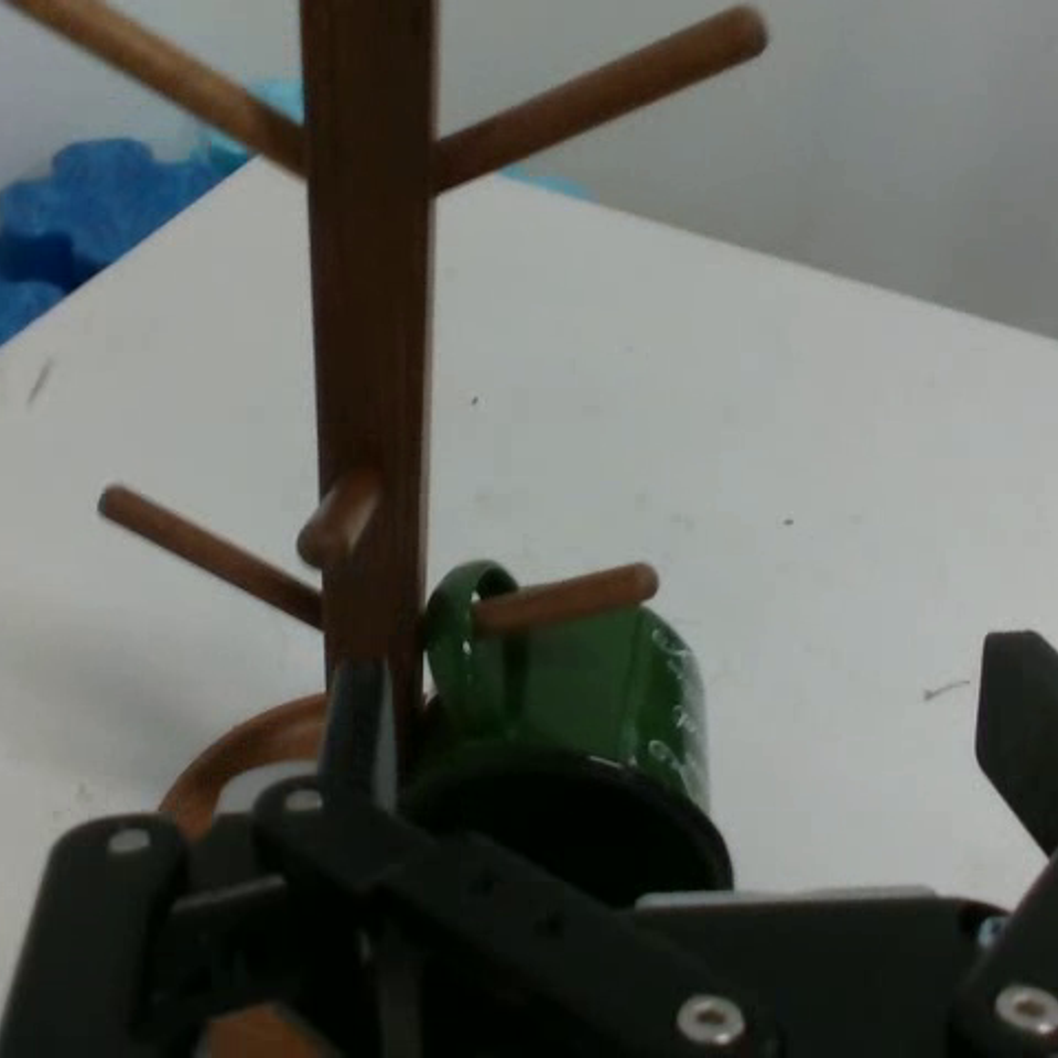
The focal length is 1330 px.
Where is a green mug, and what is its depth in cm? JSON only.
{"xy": [563, 739], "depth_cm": 31.3}
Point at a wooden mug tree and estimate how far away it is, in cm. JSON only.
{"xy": [366, 155], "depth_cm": 23.4}
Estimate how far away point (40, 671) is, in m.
0.48
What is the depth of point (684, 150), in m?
1.07
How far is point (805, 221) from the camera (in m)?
1.07
